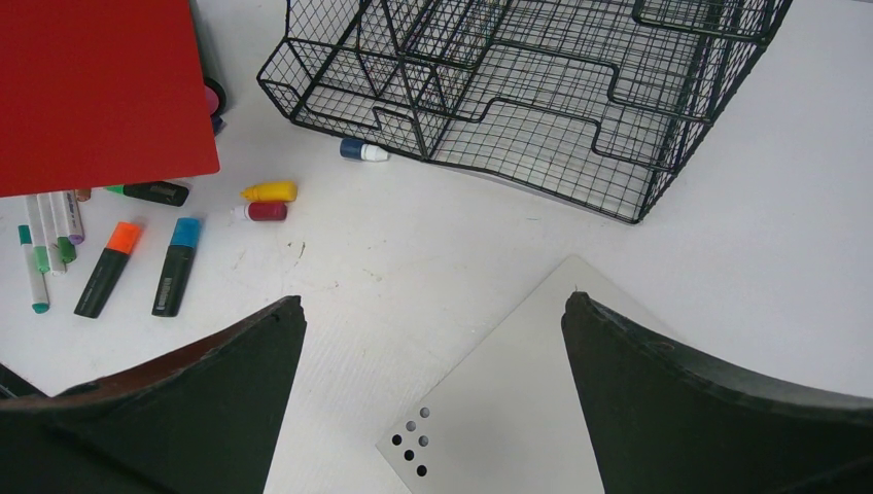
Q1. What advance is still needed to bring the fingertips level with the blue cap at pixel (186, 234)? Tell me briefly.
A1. Around 0.231 meters to go.

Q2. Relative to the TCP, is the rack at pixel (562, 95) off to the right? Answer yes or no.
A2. Yes.

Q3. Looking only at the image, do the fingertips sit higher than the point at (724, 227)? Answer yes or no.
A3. No.

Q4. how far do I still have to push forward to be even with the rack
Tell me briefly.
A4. 0.353 meters ahead.

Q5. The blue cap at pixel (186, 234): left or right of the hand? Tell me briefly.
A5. The blue cap at pixel (186, 234)? left.

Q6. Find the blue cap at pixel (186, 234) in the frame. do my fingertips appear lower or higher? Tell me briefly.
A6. The fingertips are lower in the frame.

